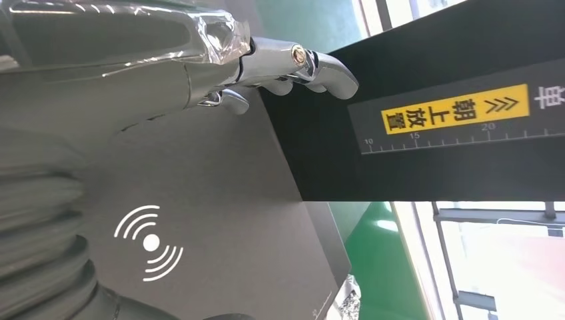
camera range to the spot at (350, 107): 248 mm
